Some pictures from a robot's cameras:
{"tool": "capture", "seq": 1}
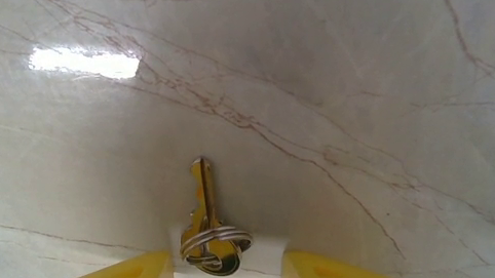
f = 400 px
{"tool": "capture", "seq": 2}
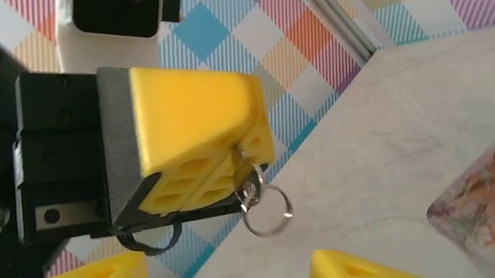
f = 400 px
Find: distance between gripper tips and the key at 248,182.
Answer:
3.6 cm
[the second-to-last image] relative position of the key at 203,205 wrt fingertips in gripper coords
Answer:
0.5 cm to the left / 2.0 cm up / 0.1 cm back
